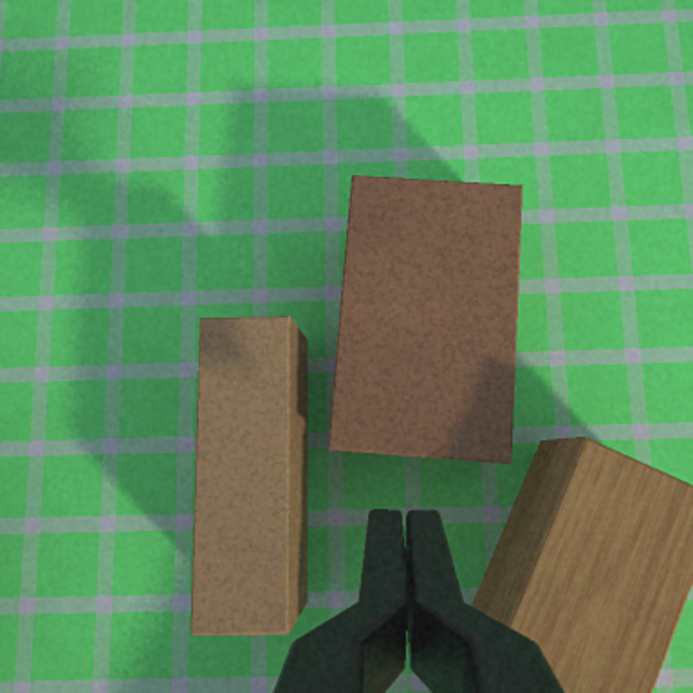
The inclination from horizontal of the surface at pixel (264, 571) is 0 deg.
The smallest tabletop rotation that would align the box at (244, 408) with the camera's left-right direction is 89 deg.
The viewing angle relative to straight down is 11 deg.
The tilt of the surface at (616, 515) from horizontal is 0 deg.
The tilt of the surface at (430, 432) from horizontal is 0 deg.
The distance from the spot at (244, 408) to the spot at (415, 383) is 5.4 cm.
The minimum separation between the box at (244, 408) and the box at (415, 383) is 1.1 cm.
